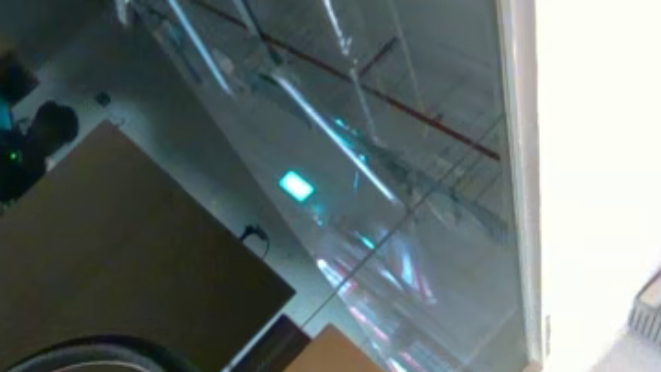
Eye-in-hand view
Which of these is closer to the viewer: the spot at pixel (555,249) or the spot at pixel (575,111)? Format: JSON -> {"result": "spot at pixel (575,111)"}
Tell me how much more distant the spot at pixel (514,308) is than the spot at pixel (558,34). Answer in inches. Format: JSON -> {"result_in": 57.2}
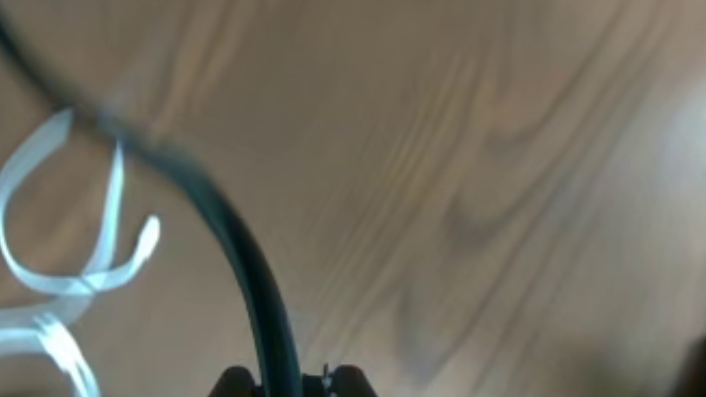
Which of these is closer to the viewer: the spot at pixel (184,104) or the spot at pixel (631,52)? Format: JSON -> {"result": "spot at pixel (184,104)"}
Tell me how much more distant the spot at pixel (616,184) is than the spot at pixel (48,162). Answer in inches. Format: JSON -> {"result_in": 4.2}
